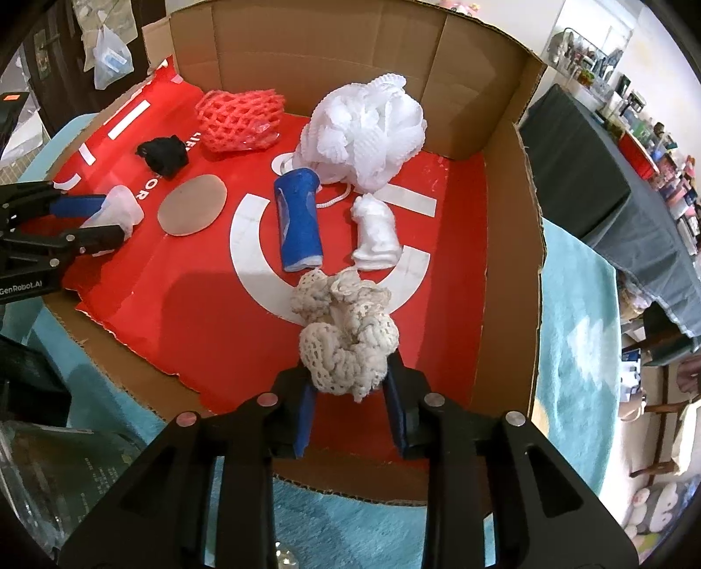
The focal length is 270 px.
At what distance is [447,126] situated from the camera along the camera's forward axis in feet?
0.653

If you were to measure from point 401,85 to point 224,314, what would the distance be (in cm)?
19.1

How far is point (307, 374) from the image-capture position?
9.4cm

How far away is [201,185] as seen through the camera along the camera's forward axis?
0.545 feet

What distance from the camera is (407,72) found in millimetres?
168

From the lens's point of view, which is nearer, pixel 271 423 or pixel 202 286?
pixel 271 423

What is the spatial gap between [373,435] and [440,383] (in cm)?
4.5

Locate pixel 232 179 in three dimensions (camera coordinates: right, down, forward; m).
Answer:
(-0.091, -0.078, 0.188)

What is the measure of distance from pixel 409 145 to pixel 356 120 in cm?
3.8

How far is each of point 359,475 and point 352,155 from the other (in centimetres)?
17.6

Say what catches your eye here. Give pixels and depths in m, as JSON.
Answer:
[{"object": "cream crocheted scrunchie", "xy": [346, 337], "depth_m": 0.103}]

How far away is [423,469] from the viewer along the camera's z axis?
0.110 m

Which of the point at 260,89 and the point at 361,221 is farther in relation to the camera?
the point at 260,89

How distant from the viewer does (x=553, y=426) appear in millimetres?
133

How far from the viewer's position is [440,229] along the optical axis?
0.190 metres

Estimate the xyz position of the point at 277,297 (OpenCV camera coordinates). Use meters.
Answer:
(-0.041, 0.011, 0.153)

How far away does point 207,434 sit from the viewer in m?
0.063

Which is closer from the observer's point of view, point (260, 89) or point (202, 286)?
point (202, 286)
